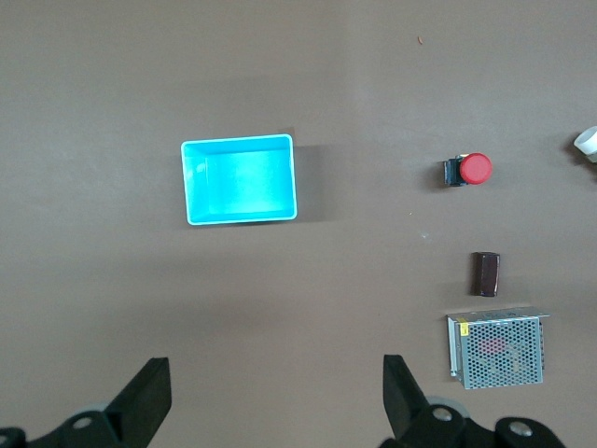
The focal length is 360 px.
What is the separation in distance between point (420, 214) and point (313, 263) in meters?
0.173

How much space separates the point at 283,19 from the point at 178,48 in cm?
15.7

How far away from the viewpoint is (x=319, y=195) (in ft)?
1.752

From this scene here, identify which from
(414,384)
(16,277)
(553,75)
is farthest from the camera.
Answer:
(16,277)

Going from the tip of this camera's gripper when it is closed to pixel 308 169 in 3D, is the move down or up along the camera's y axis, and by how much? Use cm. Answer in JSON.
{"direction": "up", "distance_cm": 14.8}

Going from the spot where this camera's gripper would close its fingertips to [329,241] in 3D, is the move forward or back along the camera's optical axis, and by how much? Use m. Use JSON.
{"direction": "forward", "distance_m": 0.376}

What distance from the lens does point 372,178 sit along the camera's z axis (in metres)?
0.529

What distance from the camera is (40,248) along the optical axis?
55.9cm

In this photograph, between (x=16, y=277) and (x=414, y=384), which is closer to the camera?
(x=414, y=384)

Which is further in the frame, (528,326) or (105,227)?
(105,227)

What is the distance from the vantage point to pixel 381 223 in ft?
1.753

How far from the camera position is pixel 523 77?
19.92 inches

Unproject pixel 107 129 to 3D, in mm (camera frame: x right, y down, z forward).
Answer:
(-290, -148, 537)

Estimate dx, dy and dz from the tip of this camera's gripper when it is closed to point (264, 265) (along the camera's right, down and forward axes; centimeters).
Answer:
(-4.5, -0.6, 38.3)

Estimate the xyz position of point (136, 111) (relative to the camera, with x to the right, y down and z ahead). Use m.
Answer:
(-0.244, -0.173, 0.533)

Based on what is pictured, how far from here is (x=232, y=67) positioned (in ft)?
1.709

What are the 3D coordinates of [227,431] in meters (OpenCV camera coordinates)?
(-0.119, 0.327, 0.577)

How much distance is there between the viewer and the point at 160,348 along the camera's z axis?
567mm

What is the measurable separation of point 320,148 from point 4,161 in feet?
1.585

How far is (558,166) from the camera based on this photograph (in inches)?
20.31

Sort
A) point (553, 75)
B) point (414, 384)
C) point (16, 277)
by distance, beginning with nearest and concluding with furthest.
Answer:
1. point (414, 384)
2. point (553, 75)
3. point (16, 277)

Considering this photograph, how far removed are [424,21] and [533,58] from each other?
0.161m

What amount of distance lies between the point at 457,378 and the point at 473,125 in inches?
14.62

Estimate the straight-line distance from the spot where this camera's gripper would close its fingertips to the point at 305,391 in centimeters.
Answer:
44.5

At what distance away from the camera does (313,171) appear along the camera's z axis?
531 mm

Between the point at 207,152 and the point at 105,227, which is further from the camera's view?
the point at 105,227

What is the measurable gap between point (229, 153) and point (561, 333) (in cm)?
56.4
